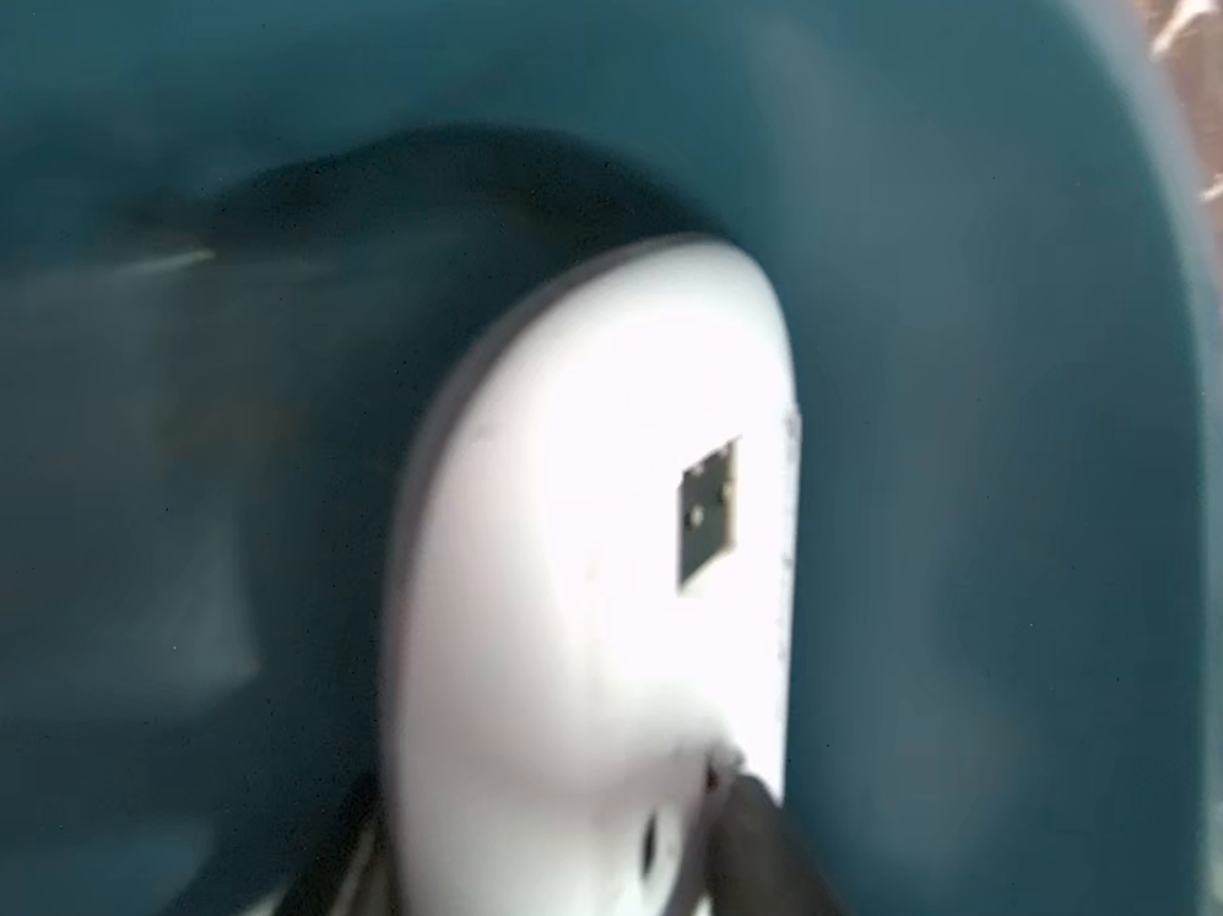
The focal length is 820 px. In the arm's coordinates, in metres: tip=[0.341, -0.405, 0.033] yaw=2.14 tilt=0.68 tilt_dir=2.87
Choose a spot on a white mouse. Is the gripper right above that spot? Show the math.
White mouse: at (579, 573)
Spot straight below the gripper: (559, 816)
Error right in the image ≈ -0.008 m (measured in the arm's xy plane; from this camera angle, the point appears right of the landing spot)
Error up in the image ≈ 0.032 m
Image right, in the arm's axes = (cos(yaw), sin(yaw)) = (cos(2.14), sin(2.14)) = (-0.539, 0.842)
Image up, in the arm's axes = (-sin(yaw), cos(yaw)) = (-0.842, -0.539)
Move = error right · image right + error up · image up = -0.008 · (-0.539, 0.842) + 0.032 · (-0.842, -0.539) = (-0.023, -0.024) m
Goal = tip + move = (0.341, -0.405) + (-0.023, -0.024) = (0.318, -0.429) m
Length of the move = √((-0.023)² + (-0.024)²) = 0.033 m
Lined up (within 0.02 m)? 0.033 ≥ 0.02, so no
